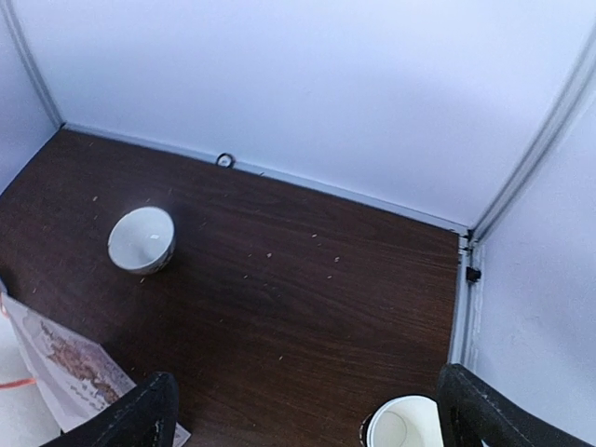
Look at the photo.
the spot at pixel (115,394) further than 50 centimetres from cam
No

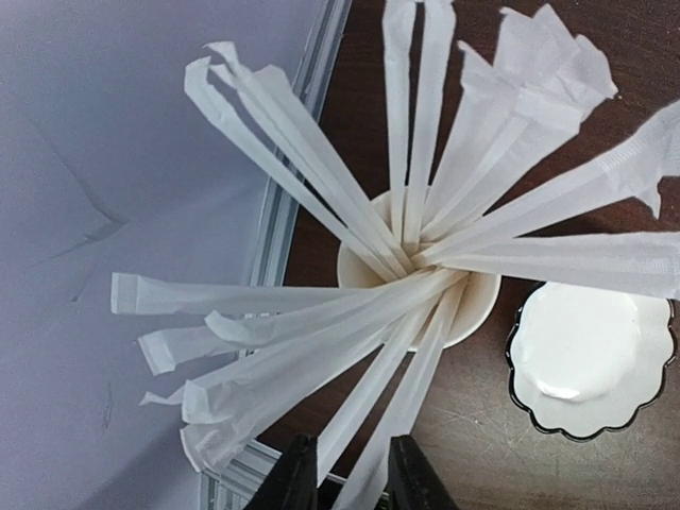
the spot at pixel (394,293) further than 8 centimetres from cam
Yes

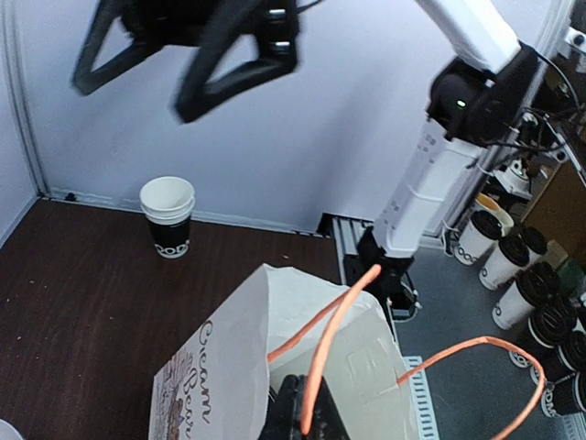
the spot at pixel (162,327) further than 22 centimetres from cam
Yes

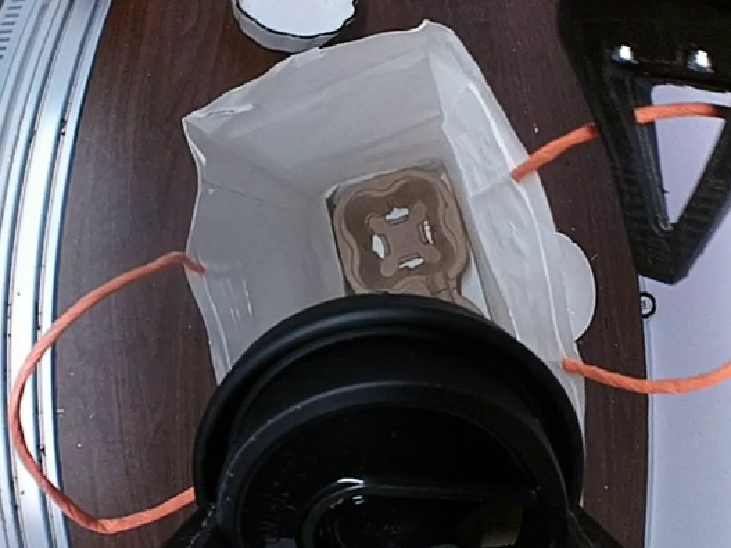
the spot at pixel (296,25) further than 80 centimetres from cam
No

